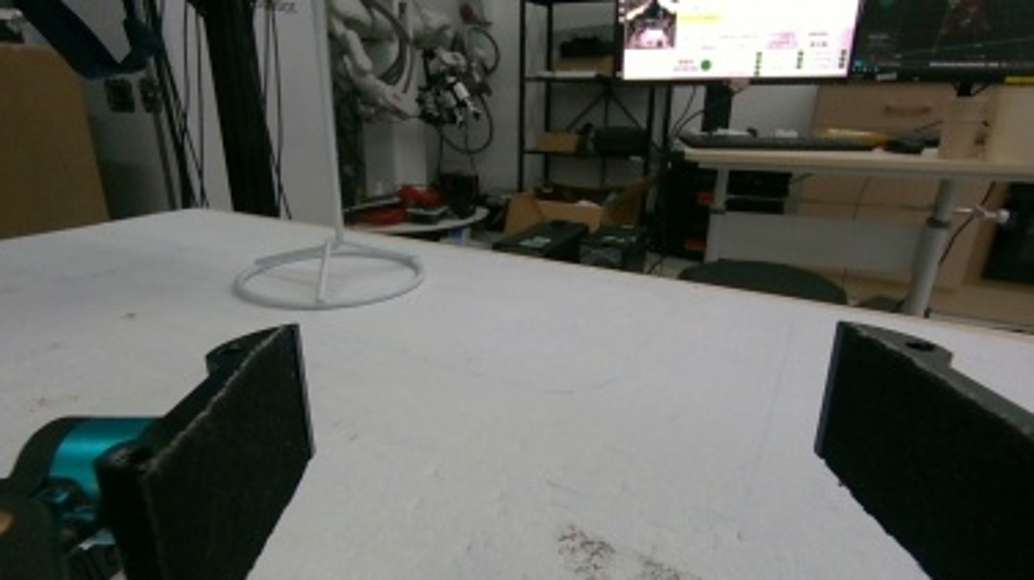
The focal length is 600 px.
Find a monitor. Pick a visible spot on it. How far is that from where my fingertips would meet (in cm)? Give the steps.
Where the fingertips would meet: at (547, 363), depth ~ 11.2 cm
Monitor: at (691, 39), depth ~ 159.5 cm
Ahead = object depth - fingertip depth = 159.5 - 11.2 = 148.3 cm
Right of the fingertips ~ 50.4 cm
Down from the fingertips ~ -78.1 cm
Distance = sqrt(ahead**2 + right**2 + down**2) = sqrt(148.3**2 + 50.4**2 + (-78.1)**2) = 175.0 cm
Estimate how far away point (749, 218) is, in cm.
180.4
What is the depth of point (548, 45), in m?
3.19
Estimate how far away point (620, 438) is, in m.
0.25
